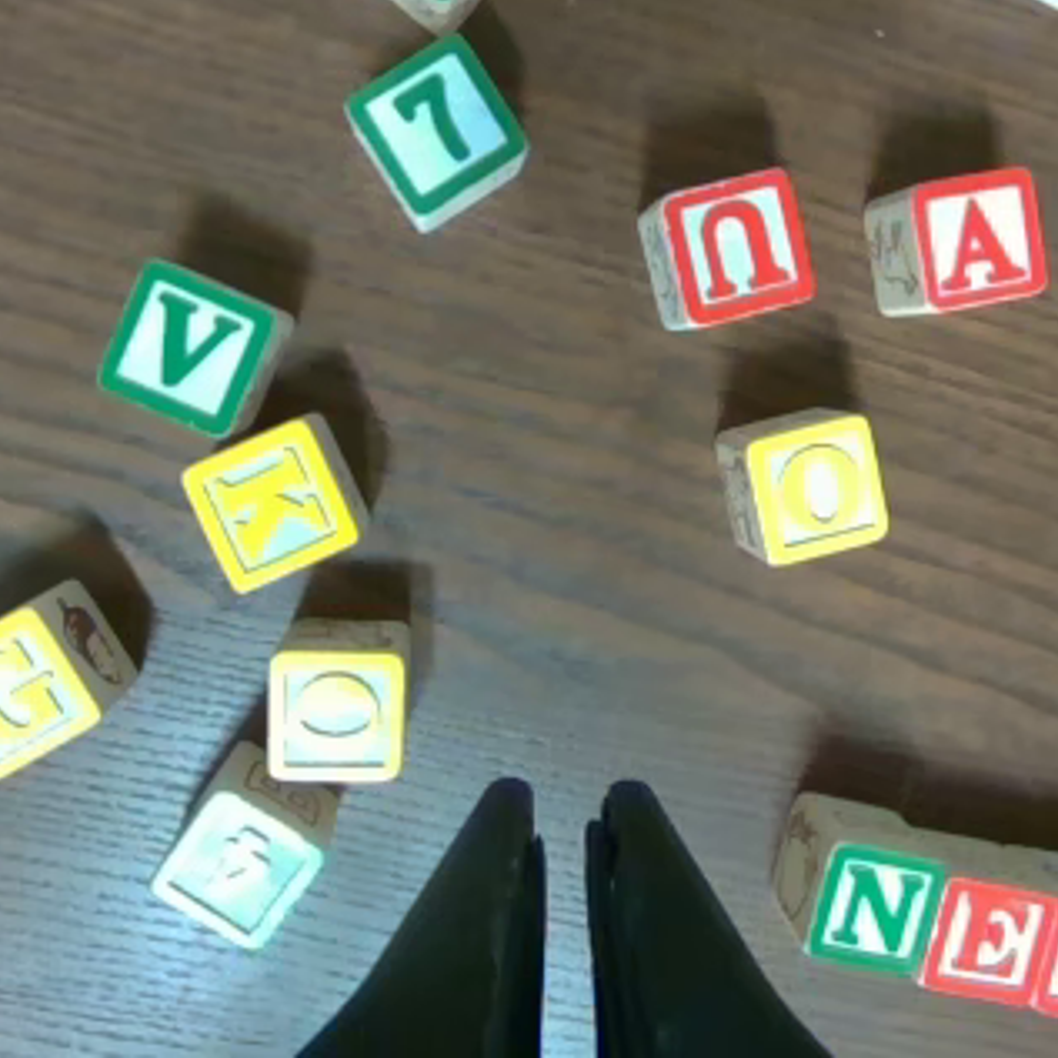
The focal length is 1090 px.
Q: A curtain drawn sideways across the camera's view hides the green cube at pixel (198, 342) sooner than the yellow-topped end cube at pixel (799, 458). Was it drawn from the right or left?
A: left
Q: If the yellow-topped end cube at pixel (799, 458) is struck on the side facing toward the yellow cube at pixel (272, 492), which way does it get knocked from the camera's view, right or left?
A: right
